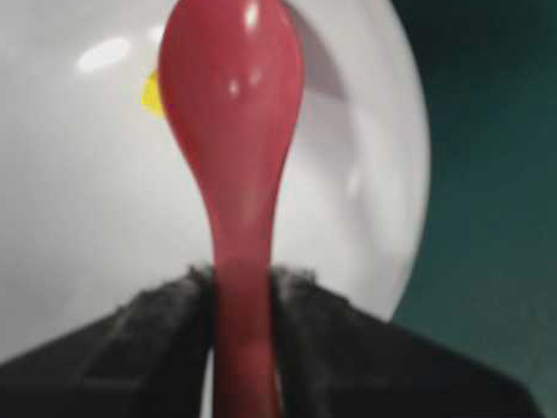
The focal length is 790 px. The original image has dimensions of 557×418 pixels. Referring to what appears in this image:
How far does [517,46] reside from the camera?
231 millimetres

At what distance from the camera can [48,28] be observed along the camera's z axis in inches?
9.25

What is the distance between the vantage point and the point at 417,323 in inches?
9.61

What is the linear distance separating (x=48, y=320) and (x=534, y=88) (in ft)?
0.520

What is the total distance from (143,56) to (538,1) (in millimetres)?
116

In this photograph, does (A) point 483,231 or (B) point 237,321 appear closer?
(B) point 237,321

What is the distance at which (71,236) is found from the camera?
0.791 ft

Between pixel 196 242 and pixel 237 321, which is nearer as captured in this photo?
pixel 237 321

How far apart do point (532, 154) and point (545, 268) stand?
0.034 meters

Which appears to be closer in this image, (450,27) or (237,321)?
(237,321)

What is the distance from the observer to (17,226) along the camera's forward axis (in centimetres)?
23.8

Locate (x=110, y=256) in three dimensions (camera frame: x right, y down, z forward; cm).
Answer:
(-5.2, 1.5, 24.2)

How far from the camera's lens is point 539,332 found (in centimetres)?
23.7

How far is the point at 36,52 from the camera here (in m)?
0.238

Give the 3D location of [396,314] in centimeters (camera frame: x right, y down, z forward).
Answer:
(3.7, 3.3, 24.5)

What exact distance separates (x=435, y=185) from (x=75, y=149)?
111 millimetres

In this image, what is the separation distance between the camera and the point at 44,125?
242 millimetres

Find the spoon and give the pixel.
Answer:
(233, 167)
